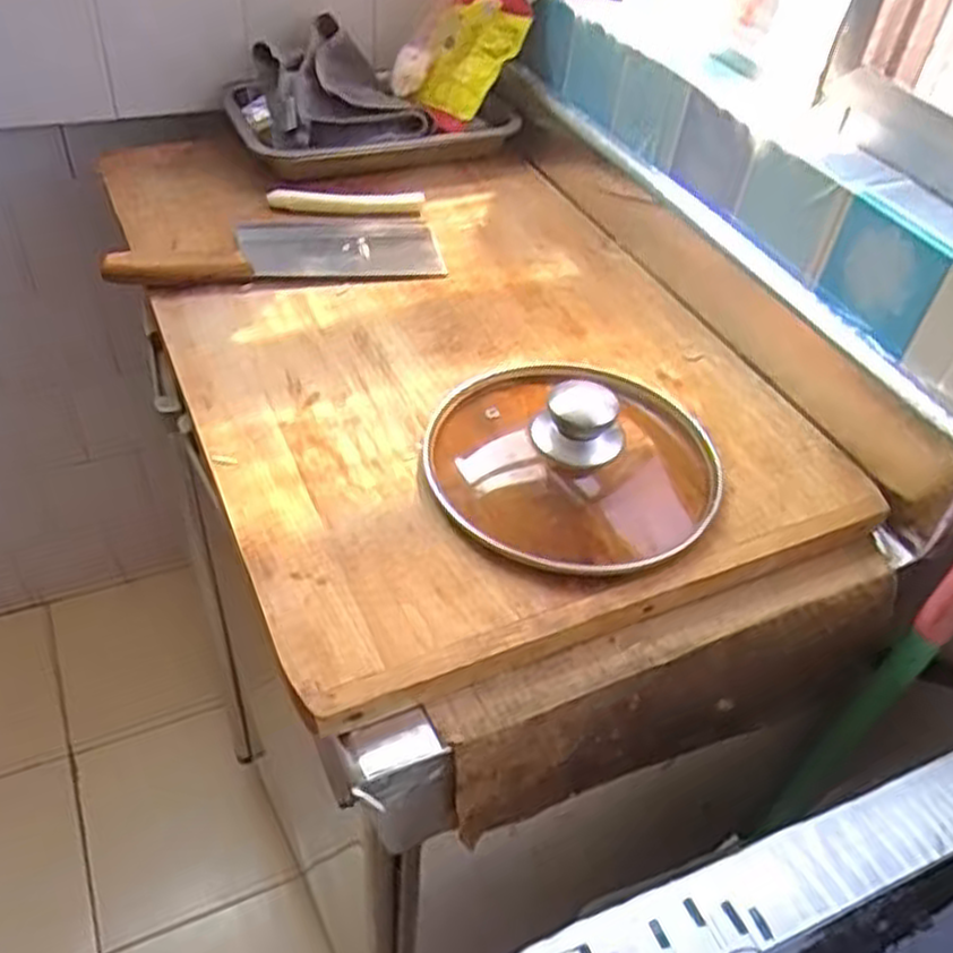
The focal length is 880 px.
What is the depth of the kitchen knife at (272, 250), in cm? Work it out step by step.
Edges: (103, 257), (437, 246)
Real span across the line of sight ≈ 30.8 cm
Apparent span = √((437 - 103)² + (257 - 246)²) = 334 px
Depth = focal length × real span / apparent span = 880 × 30.8 / 334 = 81.1 cm
